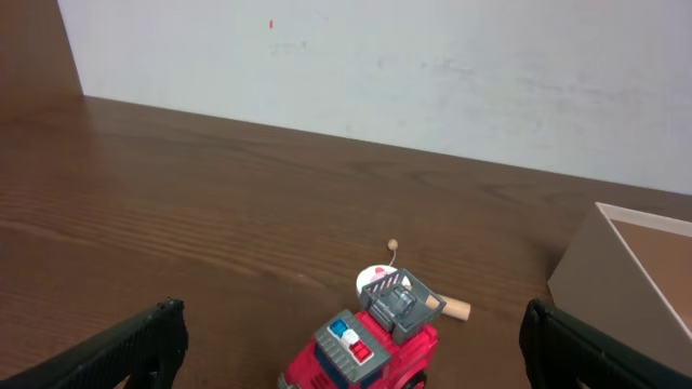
For the TCP to aim directly at the red toy fire truck @ (x=369, y=350), the required in-plane correction is 12mm right and 92mm down.
The wooden stick @ (x=457, y=308) lies ahead of the gripper tips, along the gripper axis, by 159mm.
The along-axis distance from the fingertips to the red toy fire truck @ (x=369, y=350) works out to 67mm.
Laterally, the wooden stick @ (x=457, y=308) lies away from the gripper tips by 95mm right.
